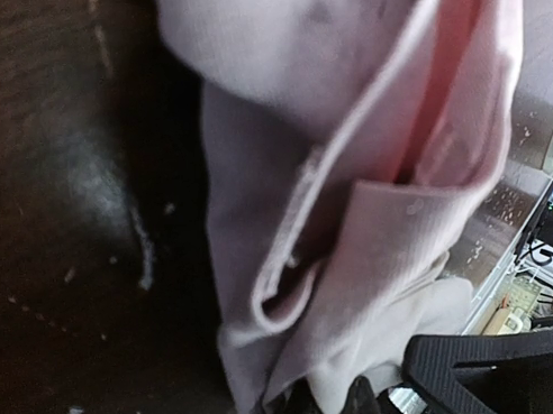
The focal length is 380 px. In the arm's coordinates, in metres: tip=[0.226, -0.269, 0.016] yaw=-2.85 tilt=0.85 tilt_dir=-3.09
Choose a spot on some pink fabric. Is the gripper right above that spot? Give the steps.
Pink fabric: at (354, 45)
Spot straight below the gripper: (295, 362)
Gap right in the picture ≈ 0.013 m
Gap up in the picture ≈ 0.084 m
Picture right, in the arm's axes = (cos(yaw), sin(yaw)) = (cos(-2.85), sin(-2.85)) = (-0.958, -0.287)
Picture up, in the arm's axes = (-sin(yaw), cos(yaw)) = (0.287, -0.958)
Move = gap right × picture right + gap up × picture up = 0.013 × (-0.958, -0.287) + 0.084 × (0.287, -0.958) = (0.012, -0.084) m
Target = tip + move = (0.226, -0.269) + (0.012, -0.084) = (0.238, -0.353) m
Length of the move = √(0.012² + (-0.084)²) = 0.085 m
Lined up (within 0.02 m)? 0.085 ≥ 0.02, so no
